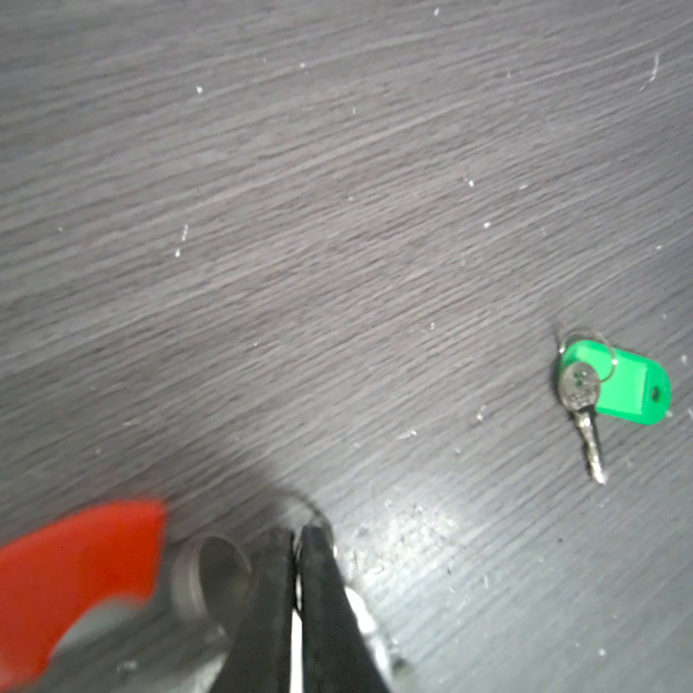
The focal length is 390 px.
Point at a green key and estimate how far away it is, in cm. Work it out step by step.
Position in the image: (636, 391)
Opposite edges: (604, 413), (624, 351)
Size in the image = sqrt((624 - 604)^2 + (413 - 351)^2) = 65 px
Actual size ≈ 2.2 cm
Depth = focal length * actual size / size in the image = 390 * 2.2 / 65 = 13.2 cm
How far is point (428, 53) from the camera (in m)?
0.133
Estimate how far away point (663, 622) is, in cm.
13.6
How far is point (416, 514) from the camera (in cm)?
11.8
